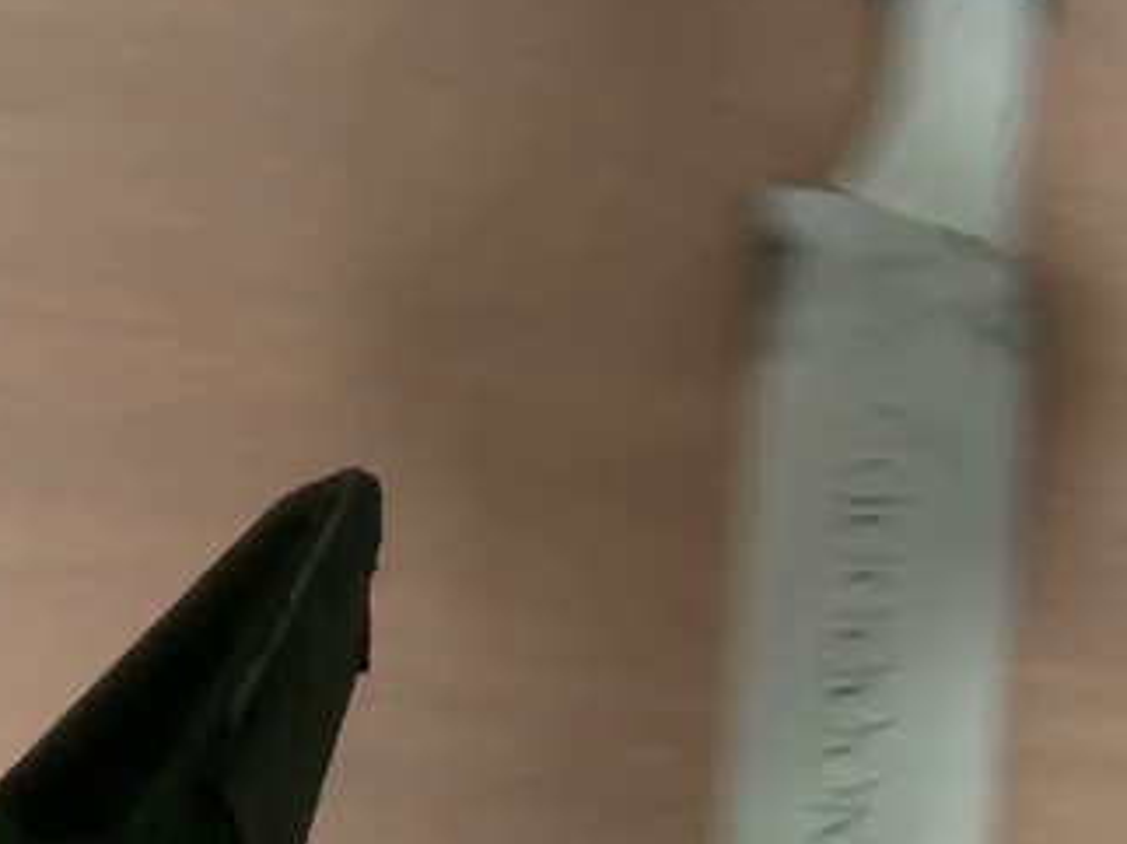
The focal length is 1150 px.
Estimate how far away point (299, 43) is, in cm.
22.1
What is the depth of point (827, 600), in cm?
19.5
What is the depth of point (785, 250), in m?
0.210
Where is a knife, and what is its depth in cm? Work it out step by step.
Position in the image: (873, 723)
Edge pixels: (731, 529), (1017, 553)
Size in the image = √((1017 - 731)² + (553 - 529)²) = 287 px
Physical size ≈ 5.2 cm
Distance from the camera = focal length × physical size / size in the image = 1150 × 5.2 / 287 = 20.8 cm
